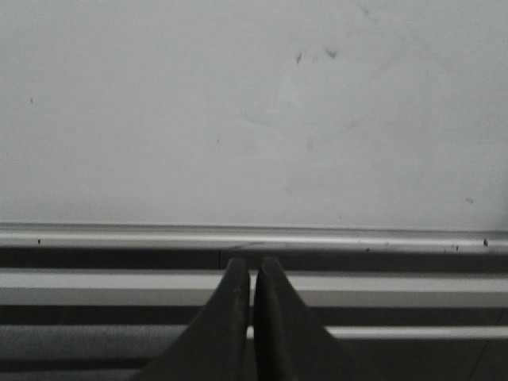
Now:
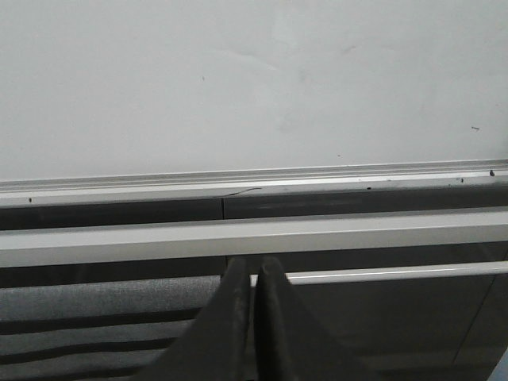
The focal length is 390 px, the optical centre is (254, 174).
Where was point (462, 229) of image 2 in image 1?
[456, 294]
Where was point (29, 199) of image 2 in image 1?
[38, 241]
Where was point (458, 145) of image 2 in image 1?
[454, 215]
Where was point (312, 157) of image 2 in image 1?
[314, 217]
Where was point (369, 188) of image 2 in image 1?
[368, 250]
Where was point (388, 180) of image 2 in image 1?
[386, 243]
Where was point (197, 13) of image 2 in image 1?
[216, 83]
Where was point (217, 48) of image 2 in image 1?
[232, 113]
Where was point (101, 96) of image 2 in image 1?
[119, 150]
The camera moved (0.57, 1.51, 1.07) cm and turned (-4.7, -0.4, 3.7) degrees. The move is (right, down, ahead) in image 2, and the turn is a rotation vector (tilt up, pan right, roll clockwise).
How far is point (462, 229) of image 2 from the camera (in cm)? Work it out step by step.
In image 1: (456, 294)
Lens distortion: small
Corrected for the turn = (456, 294) rotated by (4.7, 0.4, -3.7) degrees = (462, 247)
Disparity in y = 247 - 229 = 18 px
Pixels from centre = 247 - 174 = 73 px
Depth = (focal length * move down - pixels from centre * move ahead) / disparity = (390 * 1.51 - 73 * 1.07) / 18 = (588.9 - 78.11) / 18 = 510.79 / 18 = 28.4 cm
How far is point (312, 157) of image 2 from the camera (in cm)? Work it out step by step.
In image 1: (314, 217)
Lens distortion: small
Corrected for the turn = (314, 217) rotated by (4.7, 0.4, -3.7) degrees = (318, 181)
Disparity in y = 181 - 157 = 24 px
Pixels from centre = 181 - 174 = 7 px
Depth = (focal length * move down - pixels from centre * move ahead) / disparity = (390 * 1.51 - 7 * 1.07) / 24 = (588.9 - 7.49) / 24 = 581.41 / 24 = 24.2 cm
